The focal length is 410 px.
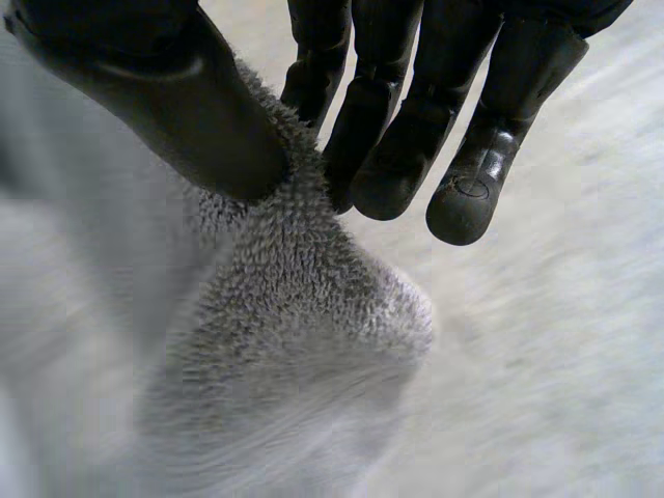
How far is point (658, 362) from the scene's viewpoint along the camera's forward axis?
1.716 feet

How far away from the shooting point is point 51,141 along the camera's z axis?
611 mm

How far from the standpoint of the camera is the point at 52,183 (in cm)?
59.6

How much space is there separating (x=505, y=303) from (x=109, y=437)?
0.540 metres

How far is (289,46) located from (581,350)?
60.7cm

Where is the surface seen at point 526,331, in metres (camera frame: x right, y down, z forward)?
(0.260, 0.113, 0.534)

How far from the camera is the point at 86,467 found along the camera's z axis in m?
0.506

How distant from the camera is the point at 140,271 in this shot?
562 mm

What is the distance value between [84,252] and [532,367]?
62.6cm

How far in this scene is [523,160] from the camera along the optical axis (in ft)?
1.922

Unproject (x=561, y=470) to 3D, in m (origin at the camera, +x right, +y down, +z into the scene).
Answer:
(0.288, 0.278, 0.499)

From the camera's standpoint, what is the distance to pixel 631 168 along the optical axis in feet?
1.907

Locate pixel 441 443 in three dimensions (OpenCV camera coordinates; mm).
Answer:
(141, 247, 507)

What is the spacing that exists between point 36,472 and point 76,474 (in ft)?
0.163

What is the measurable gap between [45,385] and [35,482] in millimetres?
115

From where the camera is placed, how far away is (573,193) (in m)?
0.574

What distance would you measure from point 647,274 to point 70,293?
31.04 inches

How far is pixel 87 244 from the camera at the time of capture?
1.880ft
